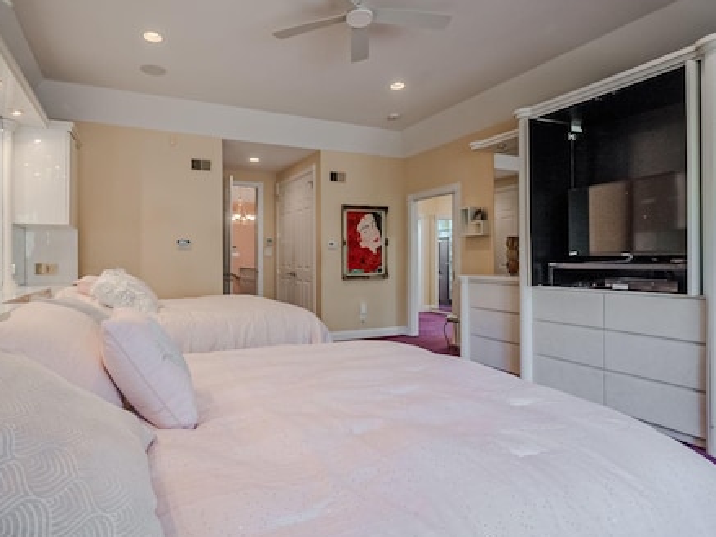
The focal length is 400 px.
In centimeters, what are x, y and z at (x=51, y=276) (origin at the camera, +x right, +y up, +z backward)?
(-305, -8, -353)

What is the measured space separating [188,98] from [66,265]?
7.36ft

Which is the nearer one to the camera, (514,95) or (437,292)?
(514,95)

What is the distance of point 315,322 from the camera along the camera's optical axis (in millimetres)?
3203

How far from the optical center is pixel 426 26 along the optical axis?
2.76 m

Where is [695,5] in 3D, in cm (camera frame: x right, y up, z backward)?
(225, 179, -300)

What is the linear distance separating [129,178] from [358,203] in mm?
2900

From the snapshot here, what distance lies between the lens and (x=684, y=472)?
1.01 meters

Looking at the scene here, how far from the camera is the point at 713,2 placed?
2924 millimetres

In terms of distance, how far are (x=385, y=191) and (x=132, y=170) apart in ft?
10.8

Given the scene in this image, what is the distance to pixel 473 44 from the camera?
3.48m

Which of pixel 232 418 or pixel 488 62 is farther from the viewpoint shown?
pixel 488 62

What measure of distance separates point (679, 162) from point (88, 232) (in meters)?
5.10

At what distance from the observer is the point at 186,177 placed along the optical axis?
4.35m

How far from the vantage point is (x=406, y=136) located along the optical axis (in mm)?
5703

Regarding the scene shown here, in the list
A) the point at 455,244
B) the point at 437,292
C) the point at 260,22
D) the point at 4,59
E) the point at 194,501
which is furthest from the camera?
the point at 437,292

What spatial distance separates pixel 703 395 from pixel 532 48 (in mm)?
2850

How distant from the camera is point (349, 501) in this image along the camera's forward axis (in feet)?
2.49

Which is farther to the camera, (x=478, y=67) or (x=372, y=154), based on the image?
(x=372, y=154)

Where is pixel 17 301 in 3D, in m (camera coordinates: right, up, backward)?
(-1.87, -0.18, -1.93)

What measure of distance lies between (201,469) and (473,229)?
4191 millimetres

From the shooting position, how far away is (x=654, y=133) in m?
3.12

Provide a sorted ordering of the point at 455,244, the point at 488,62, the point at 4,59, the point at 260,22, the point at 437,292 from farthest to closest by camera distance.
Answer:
the point at 437,292, the point at 455,244, the point at 488,62, the point at 260,22, the point at 4,59
